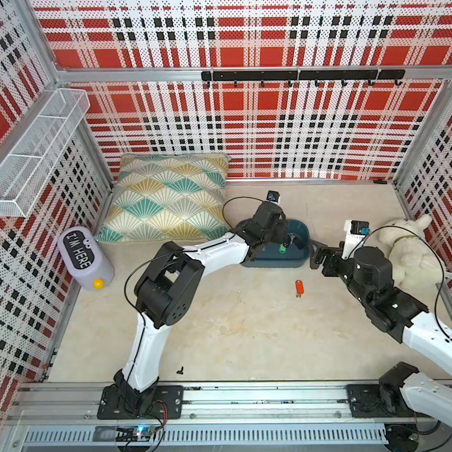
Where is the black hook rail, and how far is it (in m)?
(371, 75), 0.901 m
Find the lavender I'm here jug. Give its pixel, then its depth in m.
(89, 265), 0.876 m
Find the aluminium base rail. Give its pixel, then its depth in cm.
(308, 416), 74.0 cm
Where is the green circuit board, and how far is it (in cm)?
(137, 432), 70.3 cm
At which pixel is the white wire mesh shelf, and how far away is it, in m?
(13, 186), 0.703 m
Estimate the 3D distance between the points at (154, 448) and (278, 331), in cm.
39.8
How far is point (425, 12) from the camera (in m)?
0.810
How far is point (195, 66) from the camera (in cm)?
92.1
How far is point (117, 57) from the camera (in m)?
0.891
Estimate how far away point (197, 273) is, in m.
0.535
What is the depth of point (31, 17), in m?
0.790
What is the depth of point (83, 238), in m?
0.935
